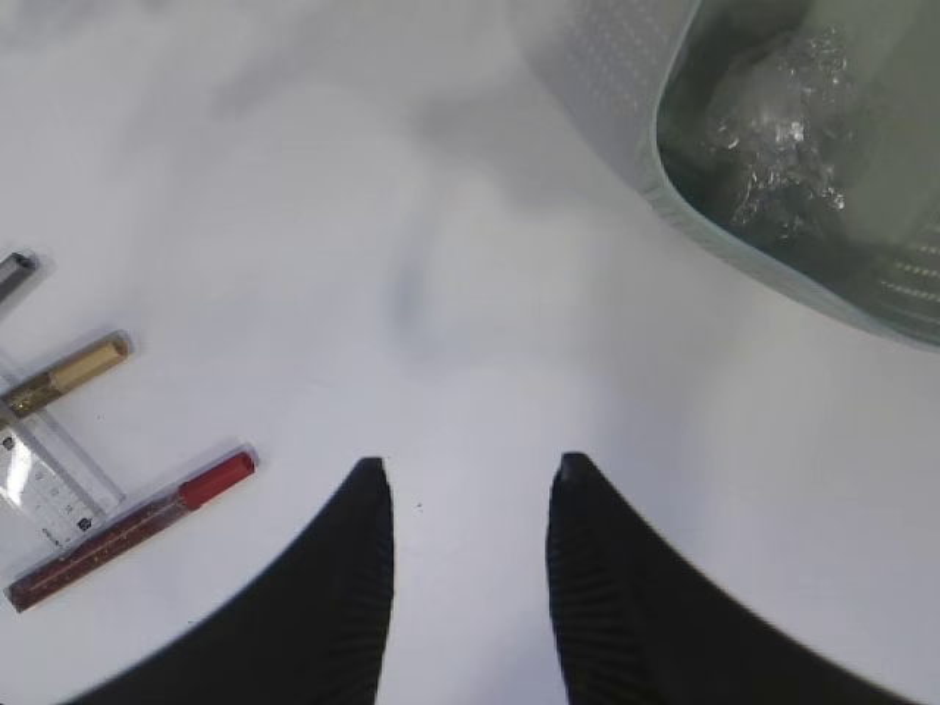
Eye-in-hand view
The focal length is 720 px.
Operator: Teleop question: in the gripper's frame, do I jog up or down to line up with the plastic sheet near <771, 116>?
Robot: Shift up.
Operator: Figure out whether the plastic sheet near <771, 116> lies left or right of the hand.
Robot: It's right for the plastic sheet near <771, 116>.
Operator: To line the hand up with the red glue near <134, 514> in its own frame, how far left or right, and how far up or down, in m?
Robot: Go 0.151m to the left and 0.147m down.
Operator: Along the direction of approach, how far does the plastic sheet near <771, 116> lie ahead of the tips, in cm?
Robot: 19.6cm from the fingertips.
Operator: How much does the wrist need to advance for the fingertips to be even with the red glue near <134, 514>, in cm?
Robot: Something like 17.5cm.
